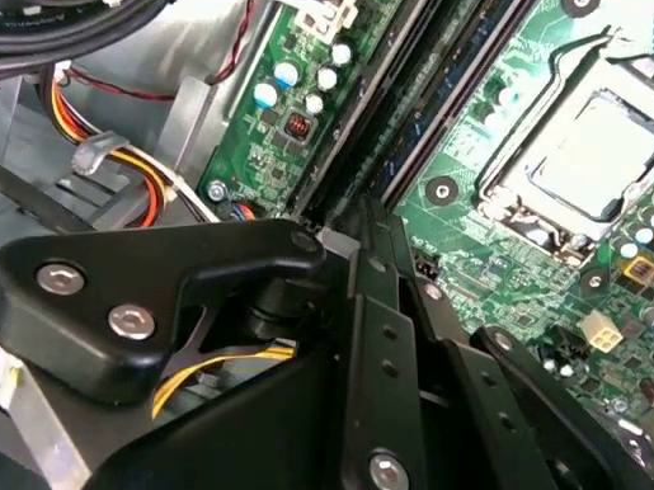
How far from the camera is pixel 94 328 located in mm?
70

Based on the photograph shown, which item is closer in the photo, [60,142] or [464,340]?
[464,340]

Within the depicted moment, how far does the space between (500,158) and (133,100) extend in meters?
0.14

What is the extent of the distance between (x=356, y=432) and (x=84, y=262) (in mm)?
50

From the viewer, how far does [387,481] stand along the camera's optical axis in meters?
0.06

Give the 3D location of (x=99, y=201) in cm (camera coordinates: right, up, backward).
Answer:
(-9.2, 1.8, -20.6)

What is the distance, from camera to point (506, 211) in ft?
0.62

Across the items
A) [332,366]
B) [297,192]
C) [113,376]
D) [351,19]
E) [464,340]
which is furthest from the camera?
[297,192]

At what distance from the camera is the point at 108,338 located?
0.228 feet

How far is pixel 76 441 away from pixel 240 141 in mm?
137

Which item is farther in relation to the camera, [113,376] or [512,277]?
[512,277]

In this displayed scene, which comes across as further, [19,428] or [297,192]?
[297,192]

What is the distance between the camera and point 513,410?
8.9 cm

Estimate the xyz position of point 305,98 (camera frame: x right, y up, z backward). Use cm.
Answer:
(-0.7, 4.9, -16.9)

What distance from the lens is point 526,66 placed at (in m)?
0.17

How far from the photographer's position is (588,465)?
9.4 centimetres

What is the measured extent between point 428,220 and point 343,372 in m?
0.12

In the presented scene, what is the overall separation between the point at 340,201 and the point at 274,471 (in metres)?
0.13

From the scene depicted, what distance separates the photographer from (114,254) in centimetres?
8.5

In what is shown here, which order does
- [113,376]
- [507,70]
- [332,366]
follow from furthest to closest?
1. [507,70]
2. [332,366]
3. [113,376]

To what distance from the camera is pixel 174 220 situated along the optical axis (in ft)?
0.70

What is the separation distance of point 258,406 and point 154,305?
23mm

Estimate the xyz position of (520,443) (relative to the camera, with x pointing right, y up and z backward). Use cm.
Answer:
(3.2, -3.2, -8.0)
